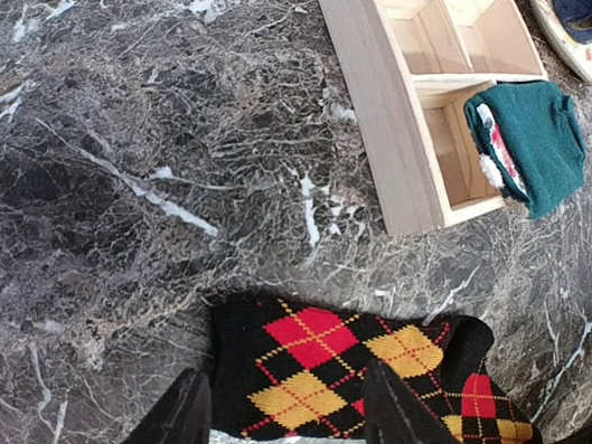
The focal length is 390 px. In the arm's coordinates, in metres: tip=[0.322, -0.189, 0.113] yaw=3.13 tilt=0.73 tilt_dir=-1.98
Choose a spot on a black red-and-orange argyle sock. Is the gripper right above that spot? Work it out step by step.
Black red-and-orange argyle sock: at (291, 360)
Going straight down, the gripper lands at: (218, 330)
Offset right in the image ≈ 0.038 m
Offset up in the image ≈ -0.018 m
Image right, in the arm's axes = (cos(yaw), sin(yaw)) = (cos(3.13), sin(3.13)) = (-1.000, 0.012)
Image up, in the arm's axes = (-sin(yaw), cos(yaw)) = (-0.012, -1.000)
Move = offset right × image right + offset up × image up = 0.038 × (-1.000, 0.012) + (-0.018) × (-0.012, -1.000) = (-0.038, 0.018) m
Goal = tip + move = (0.322, -0.189) + (-0.038, 0.018) = (0.284, -0.171) m
Length of the move = √((-0.038)² + 0.018²) = 0.042 m
Lined up (within 0.02 m)? 0.042 ≥ 0.02, so no
